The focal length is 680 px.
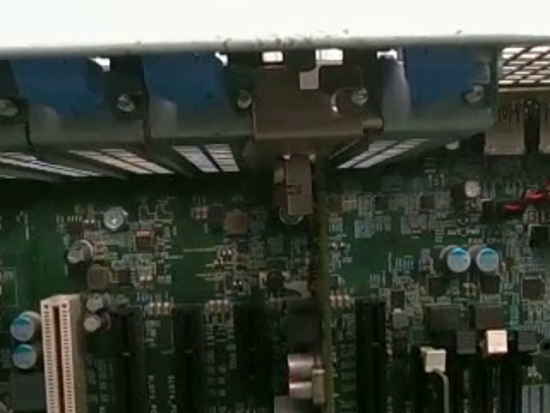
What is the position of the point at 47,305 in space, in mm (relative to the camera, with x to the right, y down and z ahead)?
(-72, 32, 216)

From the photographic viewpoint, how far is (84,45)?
8.1 centimetres

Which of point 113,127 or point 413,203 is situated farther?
point 413,203

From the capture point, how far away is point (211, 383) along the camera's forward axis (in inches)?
8.97

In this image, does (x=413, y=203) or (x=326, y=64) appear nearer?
(x=326, y=64)

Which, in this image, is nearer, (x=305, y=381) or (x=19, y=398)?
(x=305, y=381)

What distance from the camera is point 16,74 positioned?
0.349 feet

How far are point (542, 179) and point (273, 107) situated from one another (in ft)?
0.47

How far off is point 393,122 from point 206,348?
0.432 feet

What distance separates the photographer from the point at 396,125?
122 millimetres

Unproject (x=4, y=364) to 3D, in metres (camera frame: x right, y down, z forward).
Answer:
(-0.091, 0.053, 0.227)

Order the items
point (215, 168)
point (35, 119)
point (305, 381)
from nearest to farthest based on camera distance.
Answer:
point (35, 119) < point (305, 381) < point (215, 168)

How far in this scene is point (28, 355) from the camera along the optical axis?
220 mm

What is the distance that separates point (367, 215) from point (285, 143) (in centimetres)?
10.6

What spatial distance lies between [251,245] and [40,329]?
0.07 m

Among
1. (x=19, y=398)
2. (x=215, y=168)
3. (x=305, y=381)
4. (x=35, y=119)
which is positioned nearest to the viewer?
(x=35, y=119)

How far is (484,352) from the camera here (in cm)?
21.5

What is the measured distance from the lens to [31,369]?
0.22 meters

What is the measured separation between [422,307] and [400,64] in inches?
5.03

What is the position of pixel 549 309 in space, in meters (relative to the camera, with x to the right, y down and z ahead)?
(0.096, 0.036, 0.230)

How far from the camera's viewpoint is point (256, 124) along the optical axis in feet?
0.39

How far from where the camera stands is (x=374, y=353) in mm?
224

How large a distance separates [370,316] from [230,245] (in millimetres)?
53
